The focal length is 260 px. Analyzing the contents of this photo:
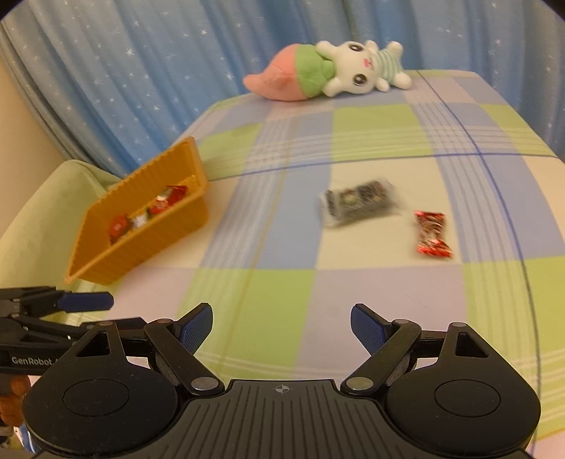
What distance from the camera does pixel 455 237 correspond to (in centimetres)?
22.6

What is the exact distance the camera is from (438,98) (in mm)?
390

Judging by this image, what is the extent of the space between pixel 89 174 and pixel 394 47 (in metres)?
1.36

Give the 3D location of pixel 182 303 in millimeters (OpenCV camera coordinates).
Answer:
(-116, 69, 289)

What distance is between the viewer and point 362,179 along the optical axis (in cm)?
31.9

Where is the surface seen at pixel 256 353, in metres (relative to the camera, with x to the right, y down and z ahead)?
(-0.022, 0.099, 0.226)

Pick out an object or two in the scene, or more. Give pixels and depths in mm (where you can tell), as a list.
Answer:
- red wrapped candy [432,234]: 223 mm
- pale green cushioned seat [42,212]
- dark snack packet [358,204]: 268 mm
- orange tray [184,155]
- blue starred curtain [141,53]: 651 mm

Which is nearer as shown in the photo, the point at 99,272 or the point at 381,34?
the point at 99,272

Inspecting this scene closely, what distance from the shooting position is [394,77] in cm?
43.6

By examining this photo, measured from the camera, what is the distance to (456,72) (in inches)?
17.84

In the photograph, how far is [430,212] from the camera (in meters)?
0.24

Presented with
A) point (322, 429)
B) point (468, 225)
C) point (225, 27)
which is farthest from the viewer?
point (225, 27)

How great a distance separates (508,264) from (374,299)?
0.14 meters

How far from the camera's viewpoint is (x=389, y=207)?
0.28 meters

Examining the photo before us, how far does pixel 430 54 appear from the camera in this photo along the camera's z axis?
494mm

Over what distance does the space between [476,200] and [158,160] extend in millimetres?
501

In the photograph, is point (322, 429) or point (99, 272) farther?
point (99, 272)

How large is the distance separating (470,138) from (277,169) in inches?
12.16
